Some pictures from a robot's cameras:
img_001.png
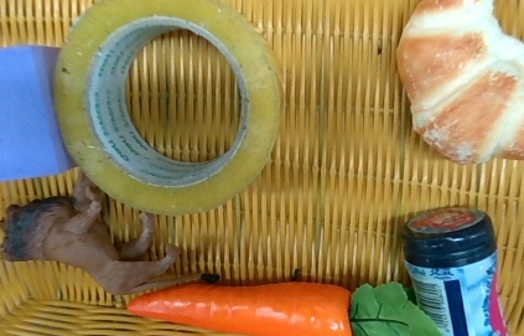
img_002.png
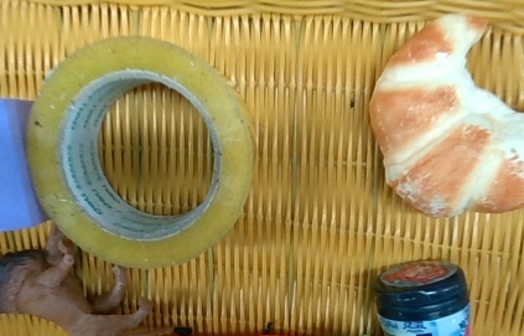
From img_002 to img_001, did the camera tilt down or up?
down
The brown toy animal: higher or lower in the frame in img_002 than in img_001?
lower
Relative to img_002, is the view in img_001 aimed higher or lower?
lower
